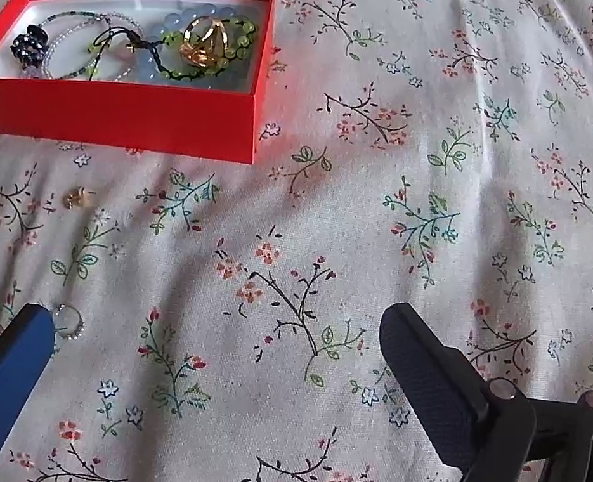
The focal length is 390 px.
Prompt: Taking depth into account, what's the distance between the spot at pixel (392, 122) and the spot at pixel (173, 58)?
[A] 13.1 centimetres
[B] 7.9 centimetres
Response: A

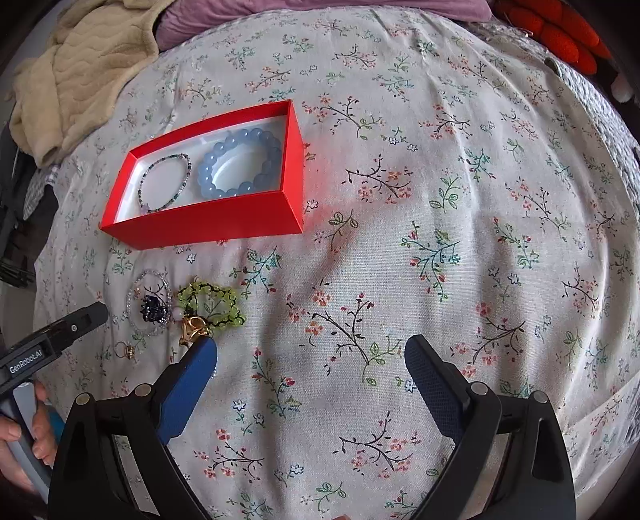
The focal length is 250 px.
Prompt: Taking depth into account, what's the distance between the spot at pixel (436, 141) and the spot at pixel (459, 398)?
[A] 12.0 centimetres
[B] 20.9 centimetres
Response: B

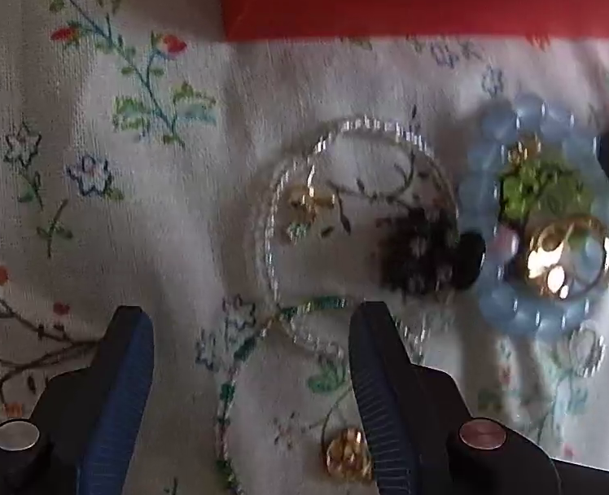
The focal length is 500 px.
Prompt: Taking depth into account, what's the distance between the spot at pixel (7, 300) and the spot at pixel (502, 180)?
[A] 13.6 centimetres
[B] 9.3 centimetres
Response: A

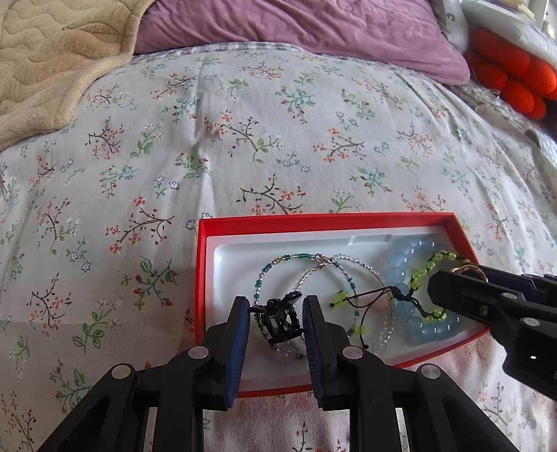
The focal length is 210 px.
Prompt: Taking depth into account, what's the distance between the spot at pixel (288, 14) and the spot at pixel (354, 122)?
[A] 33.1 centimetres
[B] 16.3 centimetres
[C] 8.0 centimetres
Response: A

